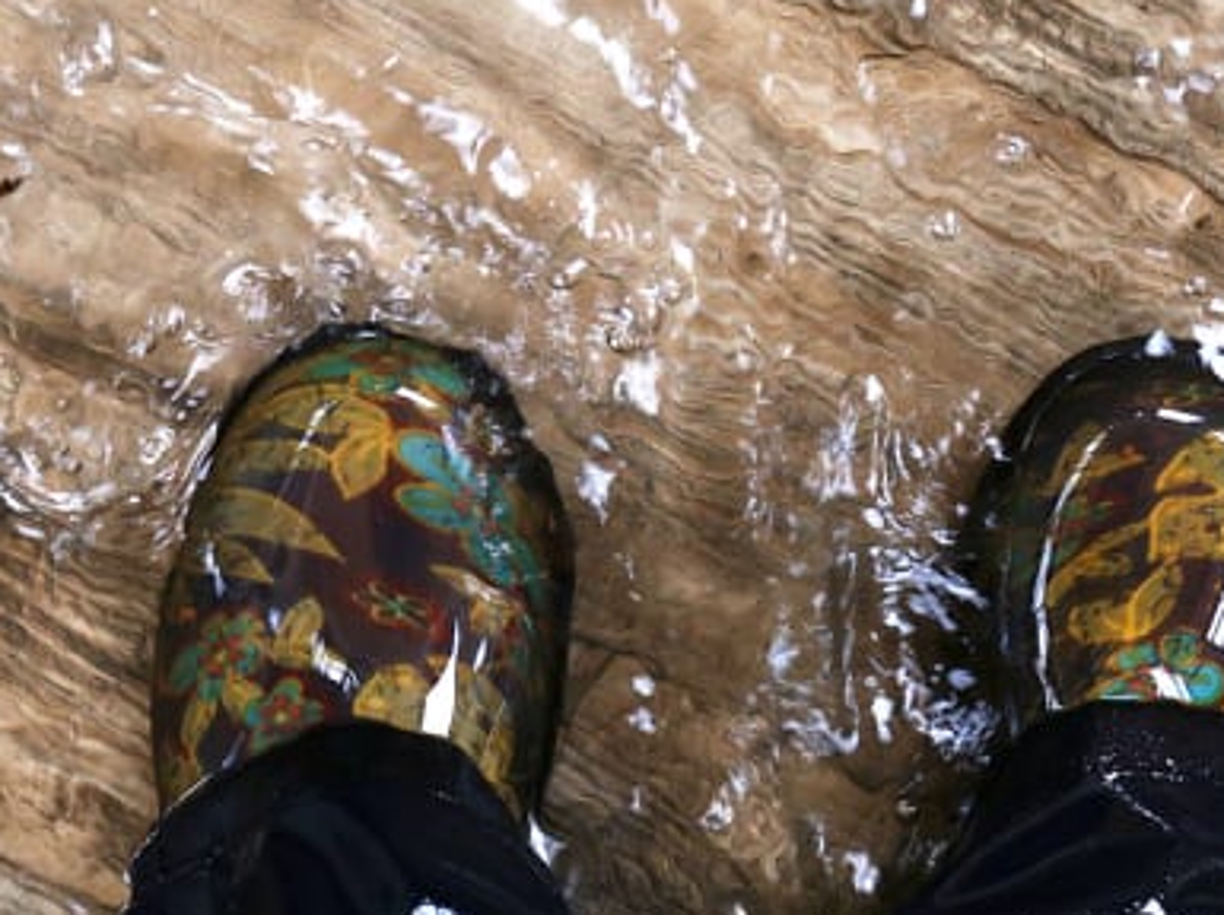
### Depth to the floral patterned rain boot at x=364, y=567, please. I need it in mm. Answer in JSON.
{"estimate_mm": 630}

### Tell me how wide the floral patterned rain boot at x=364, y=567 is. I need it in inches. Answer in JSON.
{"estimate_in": 4.0}

